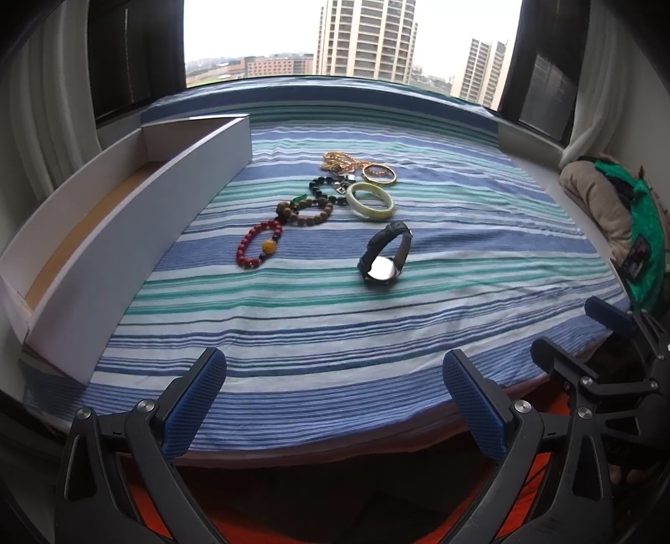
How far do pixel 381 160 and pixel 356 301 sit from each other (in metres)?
0.391

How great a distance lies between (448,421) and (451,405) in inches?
0.72

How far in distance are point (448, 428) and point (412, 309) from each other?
13.8 cm

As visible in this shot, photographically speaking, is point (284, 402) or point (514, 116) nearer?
point (284, 402)

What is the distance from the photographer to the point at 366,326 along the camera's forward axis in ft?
0.855

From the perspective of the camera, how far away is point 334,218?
37.1cm

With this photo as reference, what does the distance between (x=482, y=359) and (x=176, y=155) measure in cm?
66.6

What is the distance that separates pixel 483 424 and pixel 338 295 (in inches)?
8.75

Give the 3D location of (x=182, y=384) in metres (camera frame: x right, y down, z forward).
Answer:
(-0.054, 0.039, 0.077)

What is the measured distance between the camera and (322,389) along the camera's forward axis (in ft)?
0.703

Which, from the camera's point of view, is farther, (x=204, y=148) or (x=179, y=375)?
(x=204, y=148)

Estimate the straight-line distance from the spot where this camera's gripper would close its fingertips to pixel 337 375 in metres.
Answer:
0.108

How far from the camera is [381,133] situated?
665 millimetres

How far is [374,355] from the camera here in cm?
24.1

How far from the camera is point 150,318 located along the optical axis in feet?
0.788

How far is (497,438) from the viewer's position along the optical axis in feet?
0.190

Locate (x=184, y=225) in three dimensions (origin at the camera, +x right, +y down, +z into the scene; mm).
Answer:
(-217, -77, 333)

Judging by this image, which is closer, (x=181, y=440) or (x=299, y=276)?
(x=181, y=440)

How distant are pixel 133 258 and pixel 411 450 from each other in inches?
14.90

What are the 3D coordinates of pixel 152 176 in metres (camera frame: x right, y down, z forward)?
(-0.226, -0.128, 0.250)

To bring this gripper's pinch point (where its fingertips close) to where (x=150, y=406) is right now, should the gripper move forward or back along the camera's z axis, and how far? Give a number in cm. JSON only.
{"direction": "back", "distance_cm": 6.8}

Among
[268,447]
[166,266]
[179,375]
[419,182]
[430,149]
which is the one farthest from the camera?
[430,149]

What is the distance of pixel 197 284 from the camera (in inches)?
10.85

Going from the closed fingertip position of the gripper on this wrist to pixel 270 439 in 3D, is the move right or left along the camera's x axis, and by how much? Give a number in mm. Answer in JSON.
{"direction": "left", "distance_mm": 51}

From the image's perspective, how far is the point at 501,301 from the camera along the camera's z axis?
0.297m

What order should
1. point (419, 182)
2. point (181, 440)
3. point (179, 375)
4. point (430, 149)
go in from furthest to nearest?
point (430, 149) > point (419, 182) > point (179, 375) > point (181, 440)

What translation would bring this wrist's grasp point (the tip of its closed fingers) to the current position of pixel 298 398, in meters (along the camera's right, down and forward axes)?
(-0.029, 0.070, 0.077)
